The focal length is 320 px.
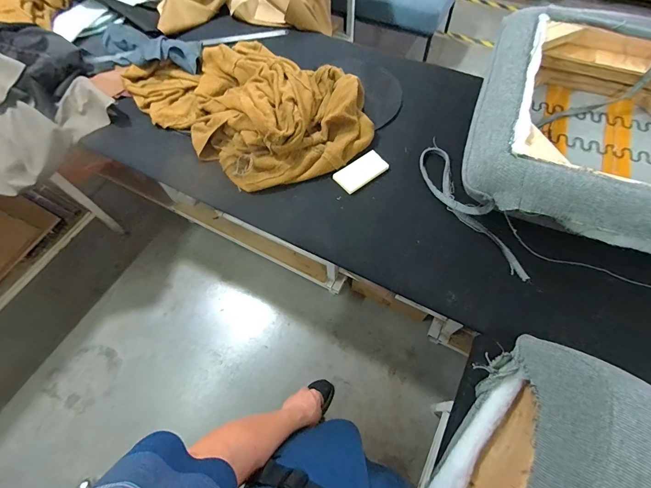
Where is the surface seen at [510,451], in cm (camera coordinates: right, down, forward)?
(36.8, 41.1, 63.4)

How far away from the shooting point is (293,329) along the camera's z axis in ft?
5.047

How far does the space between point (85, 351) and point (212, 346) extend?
608 millimetres

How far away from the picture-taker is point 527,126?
767 millimetres

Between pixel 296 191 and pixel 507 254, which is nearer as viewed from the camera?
pixel 507 254

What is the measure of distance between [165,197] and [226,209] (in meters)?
0.851

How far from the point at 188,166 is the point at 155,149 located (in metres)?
0.168

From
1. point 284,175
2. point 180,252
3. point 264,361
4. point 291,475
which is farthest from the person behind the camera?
point 180,252

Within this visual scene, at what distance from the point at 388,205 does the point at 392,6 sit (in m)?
1.700

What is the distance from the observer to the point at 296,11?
1.378 m

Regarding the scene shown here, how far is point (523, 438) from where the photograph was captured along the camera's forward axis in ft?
2.106

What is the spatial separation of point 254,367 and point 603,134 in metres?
1.558

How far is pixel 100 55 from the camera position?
4.436ft

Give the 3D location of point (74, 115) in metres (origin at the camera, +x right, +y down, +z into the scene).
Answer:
(-0.932, -0.476, 1.186)

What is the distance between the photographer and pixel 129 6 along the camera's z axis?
1.449 metres

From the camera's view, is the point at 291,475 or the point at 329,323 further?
the point at 329,323

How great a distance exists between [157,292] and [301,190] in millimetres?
1117

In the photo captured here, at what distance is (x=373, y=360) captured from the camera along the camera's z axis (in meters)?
1.459

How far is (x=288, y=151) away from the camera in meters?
1.037

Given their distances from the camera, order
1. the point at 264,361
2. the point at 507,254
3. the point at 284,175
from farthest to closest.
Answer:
the point at 264,361 > the point at 284,175 > the point at 507,254

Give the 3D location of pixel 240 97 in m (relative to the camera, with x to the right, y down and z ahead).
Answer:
(-0.274, -0.473, 1.032)

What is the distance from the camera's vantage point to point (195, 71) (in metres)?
1.254
